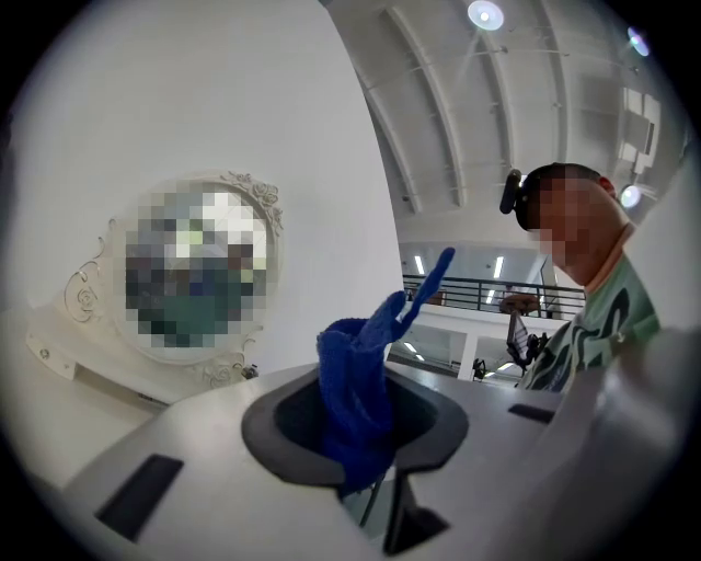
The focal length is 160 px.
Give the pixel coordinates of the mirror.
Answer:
(196, 275)

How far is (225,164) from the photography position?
400 mm

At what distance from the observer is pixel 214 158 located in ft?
1.208

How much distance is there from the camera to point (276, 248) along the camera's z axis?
1.950ft

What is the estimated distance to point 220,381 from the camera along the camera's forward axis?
430 mm

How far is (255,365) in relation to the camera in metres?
0.535

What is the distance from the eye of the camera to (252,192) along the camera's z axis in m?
0.488

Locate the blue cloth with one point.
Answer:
(362, 389)

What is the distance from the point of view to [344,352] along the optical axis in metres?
0.080

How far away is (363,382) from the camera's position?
0.077 meters
